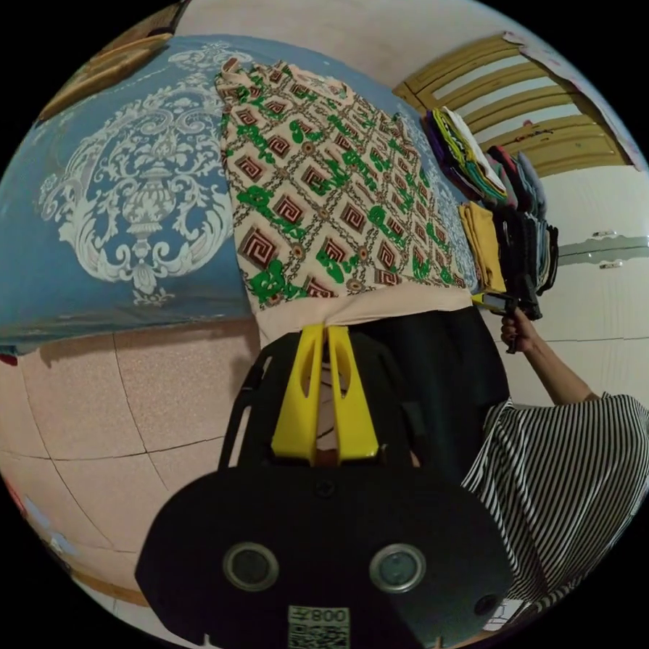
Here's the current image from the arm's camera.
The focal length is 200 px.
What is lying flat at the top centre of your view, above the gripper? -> It's a cream-coloured garment or cloth with a green and brown pattern.
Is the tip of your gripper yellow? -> Yes, it's yellow.
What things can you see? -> I can see a blue bedspread with white designs, a patterned cloth, stacks of folded clothes, a person in a striped top holding a second gripper, white cabinets, a tiled floor and my own black and yellow gripper.
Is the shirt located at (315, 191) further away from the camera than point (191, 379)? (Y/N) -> N
